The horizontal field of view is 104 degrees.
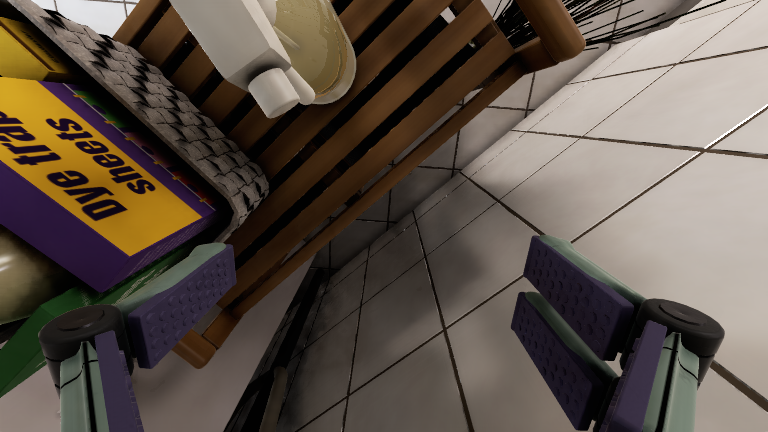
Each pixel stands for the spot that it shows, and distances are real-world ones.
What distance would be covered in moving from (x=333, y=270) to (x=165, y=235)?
37.57 inches

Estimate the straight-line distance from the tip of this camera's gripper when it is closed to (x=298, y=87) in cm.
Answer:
11.1

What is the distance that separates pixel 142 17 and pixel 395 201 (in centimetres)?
80.6

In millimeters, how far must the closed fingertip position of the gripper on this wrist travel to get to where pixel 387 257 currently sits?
751

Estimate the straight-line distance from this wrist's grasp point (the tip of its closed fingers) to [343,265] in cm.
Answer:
102.3

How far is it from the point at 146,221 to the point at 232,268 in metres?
0.119

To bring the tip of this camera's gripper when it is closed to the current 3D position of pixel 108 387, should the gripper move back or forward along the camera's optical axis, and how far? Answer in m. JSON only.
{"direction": "back", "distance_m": 0.069}

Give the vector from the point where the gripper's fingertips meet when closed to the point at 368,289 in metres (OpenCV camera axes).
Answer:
(-0.038, 0.168, 0.663)

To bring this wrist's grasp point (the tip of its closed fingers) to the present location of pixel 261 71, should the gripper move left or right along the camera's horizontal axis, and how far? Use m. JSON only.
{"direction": "left", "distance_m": 0.047}

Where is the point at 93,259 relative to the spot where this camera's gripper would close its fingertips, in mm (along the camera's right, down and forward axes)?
(-163, 1, 44)

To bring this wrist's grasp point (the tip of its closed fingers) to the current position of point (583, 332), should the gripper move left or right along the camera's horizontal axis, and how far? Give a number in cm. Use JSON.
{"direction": "right", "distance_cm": 6.1}

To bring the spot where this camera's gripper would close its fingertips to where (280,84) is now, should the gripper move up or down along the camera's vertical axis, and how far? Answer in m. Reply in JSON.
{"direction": "up", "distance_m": 0.077}

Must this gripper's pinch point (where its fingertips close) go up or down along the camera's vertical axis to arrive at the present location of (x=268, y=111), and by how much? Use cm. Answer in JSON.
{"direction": "up", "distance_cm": 6.7}

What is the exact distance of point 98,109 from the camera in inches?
9.32

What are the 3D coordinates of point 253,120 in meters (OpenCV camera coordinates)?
(-0.148, -0.108, 0.343)

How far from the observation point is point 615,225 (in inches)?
15.09

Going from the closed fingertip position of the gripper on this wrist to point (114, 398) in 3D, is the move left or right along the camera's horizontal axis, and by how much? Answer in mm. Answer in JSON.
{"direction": "left", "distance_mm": 49}

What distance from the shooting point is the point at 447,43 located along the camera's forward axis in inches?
12.47

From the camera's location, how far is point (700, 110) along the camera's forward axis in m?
0.433

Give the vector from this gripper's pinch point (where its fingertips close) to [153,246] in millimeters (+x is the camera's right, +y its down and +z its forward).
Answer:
(-142, -5, 62)
